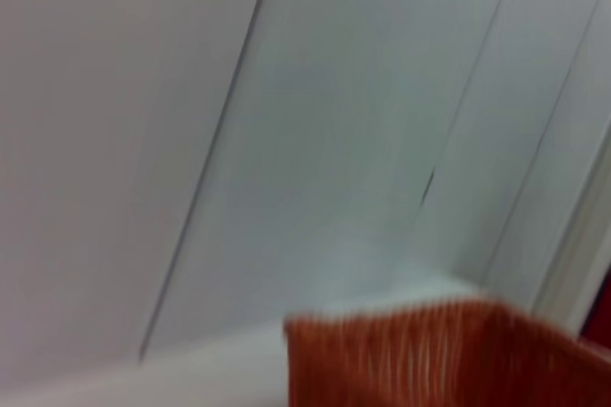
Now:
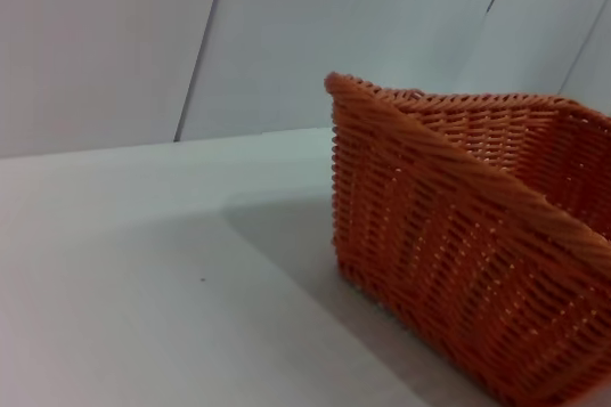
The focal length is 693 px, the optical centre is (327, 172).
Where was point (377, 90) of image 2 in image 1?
[326, 328]
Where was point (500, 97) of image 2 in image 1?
[435, 309]
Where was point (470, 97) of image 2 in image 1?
[408, 315]
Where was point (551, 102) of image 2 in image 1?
[480, 306]
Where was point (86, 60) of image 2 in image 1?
[65, 307]
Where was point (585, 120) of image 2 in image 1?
[511, 323]
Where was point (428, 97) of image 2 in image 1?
[371, 322]
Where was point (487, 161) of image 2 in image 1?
[426, 368]
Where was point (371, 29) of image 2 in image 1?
[320, 234]
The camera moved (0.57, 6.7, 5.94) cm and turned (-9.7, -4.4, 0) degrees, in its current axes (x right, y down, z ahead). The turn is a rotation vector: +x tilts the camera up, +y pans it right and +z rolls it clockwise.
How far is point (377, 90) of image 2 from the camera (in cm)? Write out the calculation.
Same point in image 1: (326, 328)
Lens distortion: small
Corrected for the turn = (326, 328) rotated by (9.7, 4.4, 0) degrees = (379, 208)
Shift in y = 208 - 90 = 118 px
Pixels from centre = 208 - 172 = 36 px
Depth = (focal length * move down - pixels from centre * move ahead) / shift = (693 * 6.7 - 36 * 5.94) / 118 = (4643.1 - 213.84) / 118 = 4429.26 / 118 = 37.5 cm
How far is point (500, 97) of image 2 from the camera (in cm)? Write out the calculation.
Same point in image 1: (435, 309)
Lens distortion: small
Corrected for the turn = (435, 309) rotated by (9.7, 4.4, 0) degrees = (488, 191)
Shift in y = 191 - 97 = 94 px
Pixels from centre = 191 - 172 = 19 px
Depth = (focal length * move down - pixels from centre * move ahead) / shift = (693 * 6.7 - 19 * 5.94) / 94 = (4643.1 - 112.86) / 94 = 4530.24 / 94 = 48.2 cm
